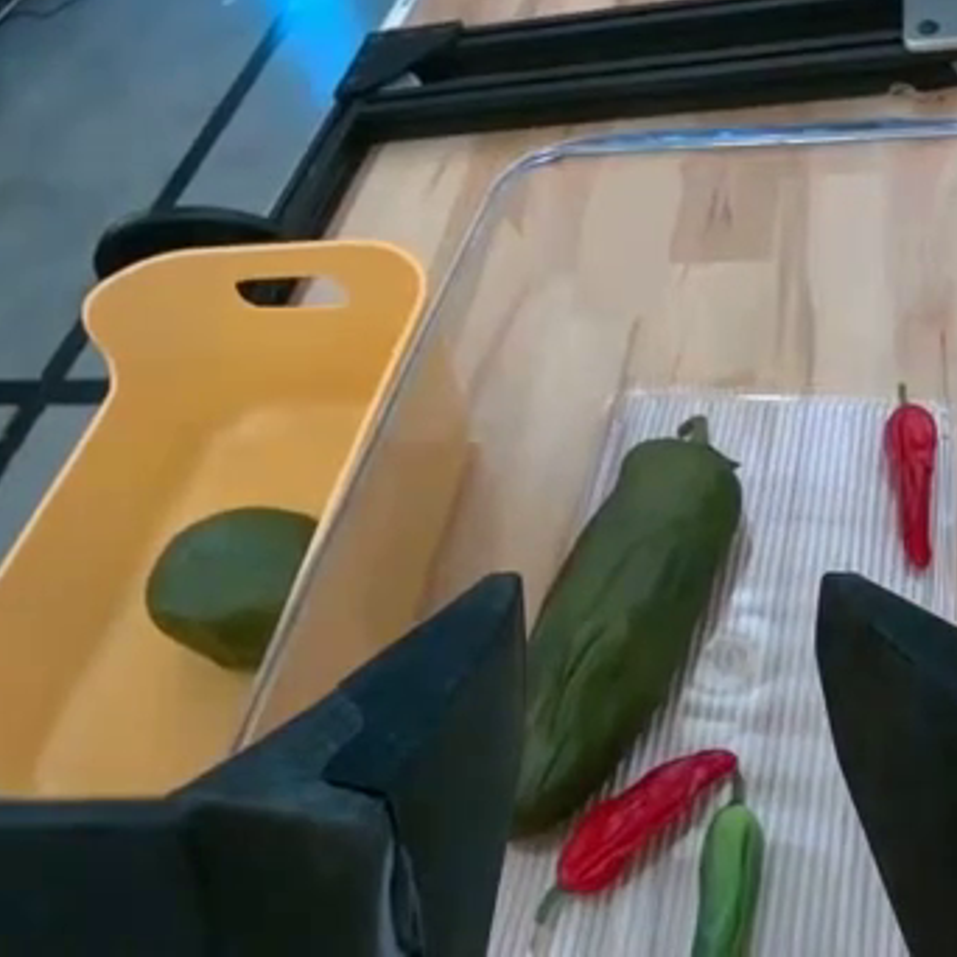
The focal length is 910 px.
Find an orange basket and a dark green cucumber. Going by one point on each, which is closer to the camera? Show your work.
Orange basket: at (163, 314), depth ≈ 33.9 cm
Dark green cucumber: at (636, 622), depth ≈ 25.3 cm
Comparison: 25.3 < 33.9
Closer: dark green cucumber
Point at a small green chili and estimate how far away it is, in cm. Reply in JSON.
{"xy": [726, 874], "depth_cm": 22.5}
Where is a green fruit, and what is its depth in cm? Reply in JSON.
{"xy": [230, 580], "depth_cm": 28.3}
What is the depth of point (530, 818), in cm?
24.3
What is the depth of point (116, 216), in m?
2.219
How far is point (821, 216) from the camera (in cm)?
37.5
